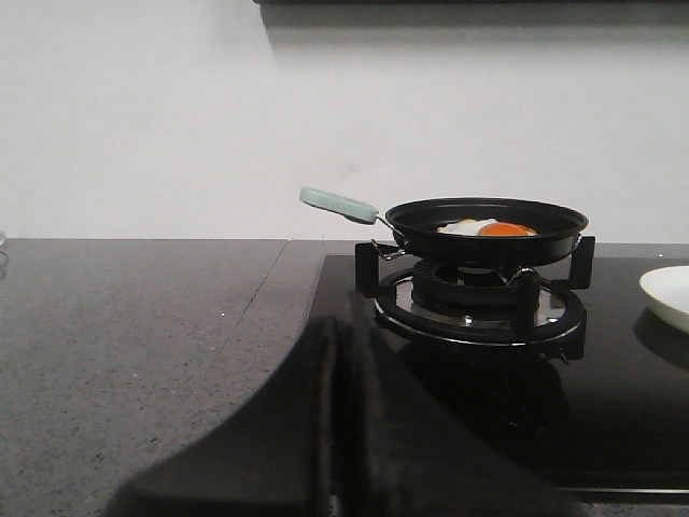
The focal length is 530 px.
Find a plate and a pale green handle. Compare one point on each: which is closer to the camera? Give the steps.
Plate: pixel (665, 284), depth ~ 49.2 cm
Pale green handle: pixel (364, 214), depth ~ 41.0 cm
Comparison: 41.0 < 49.2
Closer: pale green handle
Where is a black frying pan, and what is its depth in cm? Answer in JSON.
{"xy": [432, 212], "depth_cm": 52.6}
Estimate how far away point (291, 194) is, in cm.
75.0
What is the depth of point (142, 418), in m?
0.318
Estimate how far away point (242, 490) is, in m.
0.055
